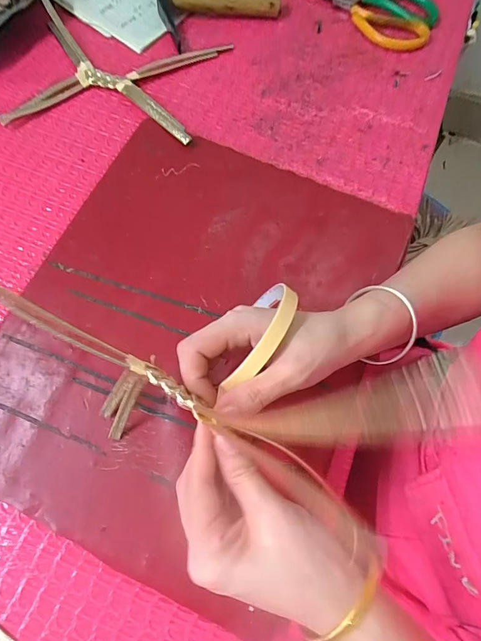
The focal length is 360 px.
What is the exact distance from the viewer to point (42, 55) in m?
0.491

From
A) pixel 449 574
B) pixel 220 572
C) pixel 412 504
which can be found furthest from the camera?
pixel 412 504

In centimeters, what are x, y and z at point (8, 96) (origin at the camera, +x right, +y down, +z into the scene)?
(-27.6, -25.7, 45.3)

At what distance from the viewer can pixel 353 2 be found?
541mm

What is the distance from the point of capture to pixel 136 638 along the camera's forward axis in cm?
23.1

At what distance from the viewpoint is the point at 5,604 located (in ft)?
0.764

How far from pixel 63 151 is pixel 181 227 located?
179 millimetres

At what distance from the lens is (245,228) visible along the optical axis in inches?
14.78

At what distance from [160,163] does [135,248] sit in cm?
10.4

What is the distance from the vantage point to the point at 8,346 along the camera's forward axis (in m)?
0.299

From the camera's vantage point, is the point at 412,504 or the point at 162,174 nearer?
the point at 412,504

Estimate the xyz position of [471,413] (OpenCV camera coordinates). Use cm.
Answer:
(14.5, 6.1, 22.7)

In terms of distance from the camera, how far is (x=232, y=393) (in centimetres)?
19.2

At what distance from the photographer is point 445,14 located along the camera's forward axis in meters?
0.554

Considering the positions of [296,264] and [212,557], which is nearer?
[212,557]

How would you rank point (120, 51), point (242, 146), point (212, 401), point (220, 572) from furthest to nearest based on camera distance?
point (120, 51)
point (242, 146)
point (212, 401)
point (220, 572)

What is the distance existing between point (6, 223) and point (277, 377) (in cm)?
34.8

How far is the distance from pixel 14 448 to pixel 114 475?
0.084m

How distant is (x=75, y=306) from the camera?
32.2 centimetres

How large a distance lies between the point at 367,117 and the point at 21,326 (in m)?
0.449

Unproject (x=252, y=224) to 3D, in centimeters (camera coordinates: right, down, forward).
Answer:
(1.0, -9.1, 37.8)

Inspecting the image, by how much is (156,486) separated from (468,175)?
67.48 inches

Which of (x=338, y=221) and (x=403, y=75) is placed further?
(x=403, y=75)
